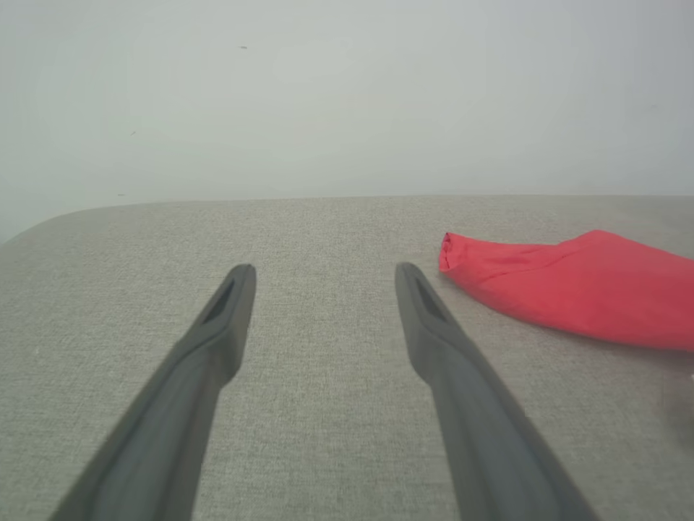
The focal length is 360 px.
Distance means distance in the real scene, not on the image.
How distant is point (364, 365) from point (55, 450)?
0.179 metres

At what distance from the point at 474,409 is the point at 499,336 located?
0.630 feet

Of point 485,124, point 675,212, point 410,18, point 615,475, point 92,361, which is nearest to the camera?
point 615,475

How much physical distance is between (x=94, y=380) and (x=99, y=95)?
538 millimetres

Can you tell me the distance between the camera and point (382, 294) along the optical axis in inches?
10.81

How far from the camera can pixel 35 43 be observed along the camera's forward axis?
1.629ft

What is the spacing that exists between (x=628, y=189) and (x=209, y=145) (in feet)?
2.527

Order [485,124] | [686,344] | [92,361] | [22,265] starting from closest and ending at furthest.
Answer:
[686,344] < [92,361] < [22,265] < [485,124]

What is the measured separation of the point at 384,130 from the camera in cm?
58.4

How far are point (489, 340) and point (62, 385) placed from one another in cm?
27.8

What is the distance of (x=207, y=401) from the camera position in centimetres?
7.1

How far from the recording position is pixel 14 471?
174mm

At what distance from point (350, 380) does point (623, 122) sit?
2.177 ft

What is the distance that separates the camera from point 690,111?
56.5 cm

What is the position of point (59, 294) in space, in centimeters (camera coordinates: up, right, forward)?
(-2.9, -24.8, 29.0)

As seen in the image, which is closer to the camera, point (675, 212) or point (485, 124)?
point (675, 212)

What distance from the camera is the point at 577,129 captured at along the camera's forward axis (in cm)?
58.5

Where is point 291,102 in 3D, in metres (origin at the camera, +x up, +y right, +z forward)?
(0.255, -0.090, 0.556)

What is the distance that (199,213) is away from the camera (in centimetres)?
41.9

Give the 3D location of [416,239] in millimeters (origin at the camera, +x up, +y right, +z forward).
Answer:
(20, 66, 340)

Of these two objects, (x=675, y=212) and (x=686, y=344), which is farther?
(x=675, y=212)

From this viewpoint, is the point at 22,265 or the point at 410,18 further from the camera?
the point at 410,18

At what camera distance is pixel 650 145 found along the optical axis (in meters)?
0.600
